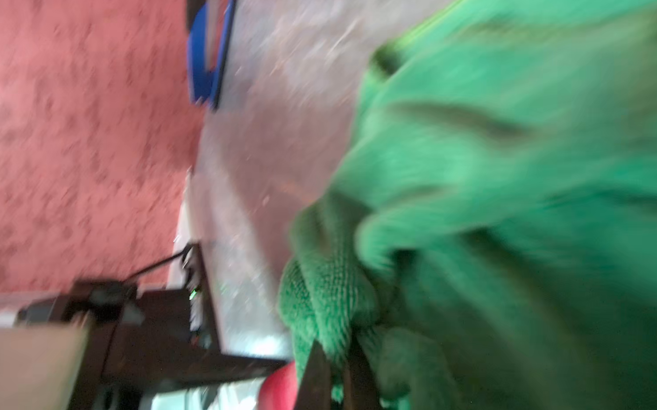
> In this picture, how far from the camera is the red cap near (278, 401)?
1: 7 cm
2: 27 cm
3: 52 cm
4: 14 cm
4
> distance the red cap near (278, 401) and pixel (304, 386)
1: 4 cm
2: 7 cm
2
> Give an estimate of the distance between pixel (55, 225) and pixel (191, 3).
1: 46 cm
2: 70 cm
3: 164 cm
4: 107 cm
1
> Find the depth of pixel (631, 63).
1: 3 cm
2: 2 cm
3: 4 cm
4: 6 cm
4
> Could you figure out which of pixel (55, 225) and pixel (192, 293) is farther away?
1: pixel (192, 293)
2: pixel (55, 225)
2
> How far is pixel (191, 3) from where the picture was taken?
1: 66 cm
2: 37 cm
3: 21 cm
2
